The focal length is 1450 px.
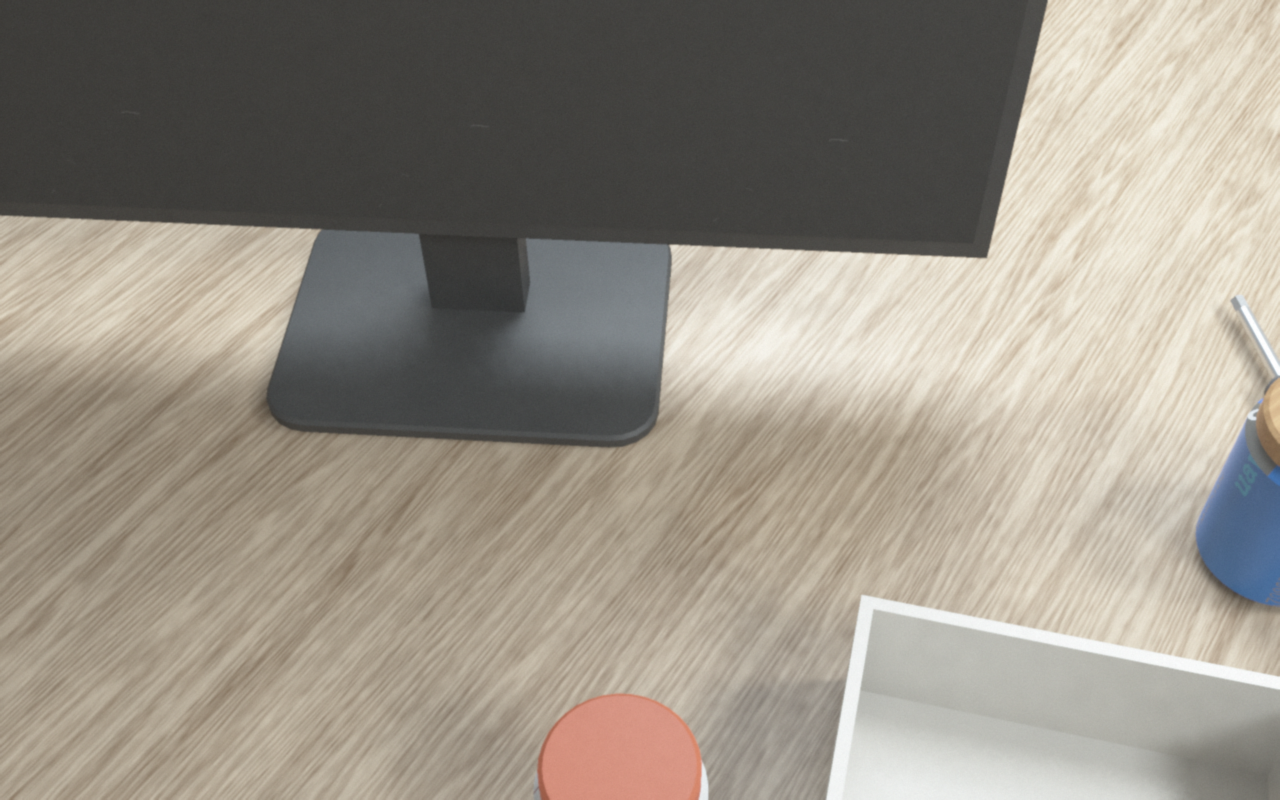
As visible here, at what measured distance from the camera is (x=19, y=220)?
36.06 inches

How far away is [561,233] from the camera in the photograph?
781mm

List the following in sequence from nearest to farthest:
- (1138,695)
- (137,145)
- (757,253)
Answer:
(1138,695)
(137,145)
(757,253)

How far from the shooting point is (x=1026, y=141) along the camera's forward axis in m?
0.953

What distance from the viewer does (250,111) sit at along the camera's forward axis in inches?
28.81

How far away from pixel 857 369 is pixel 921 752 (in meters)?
0.239

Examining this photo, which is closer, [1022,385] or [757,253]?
[1022,385]

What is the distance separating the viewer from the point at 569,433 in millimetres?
786

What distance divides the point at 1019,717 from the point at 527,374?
1.054 ft

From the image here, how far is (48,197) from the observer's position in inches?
31.05

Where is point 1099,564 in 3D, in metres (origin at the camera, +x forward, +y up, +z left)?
(0.739, -0.084, -0.234)

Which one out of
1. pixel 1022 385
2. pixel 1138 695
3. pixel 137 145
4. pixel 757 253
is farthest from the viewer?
pixel 757 253

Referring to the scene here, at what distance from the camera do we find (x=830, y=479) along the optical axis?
0.776m

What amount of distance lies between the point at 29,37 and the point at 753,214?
1.214 feet

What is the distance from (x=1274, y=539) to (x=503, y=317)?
426mm

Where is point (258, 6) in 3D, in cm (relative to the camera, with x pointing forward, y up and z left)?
(68.3, 18.5, 18.0)

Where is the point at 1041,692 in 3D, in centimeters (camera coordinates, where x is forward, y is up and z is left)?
(65.4, -13.2, -18.1)

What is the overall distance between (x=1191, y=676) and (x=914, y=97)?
0.960 feet

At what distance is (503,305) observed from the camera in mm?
841

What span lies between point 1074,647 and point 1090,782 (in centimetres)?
7.9

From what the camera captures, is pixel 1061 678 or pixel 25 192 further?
pixel 25 192

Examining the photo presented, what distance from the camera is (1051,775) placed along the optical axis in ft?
2.170

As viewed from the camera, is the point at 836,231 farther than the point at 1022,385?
No
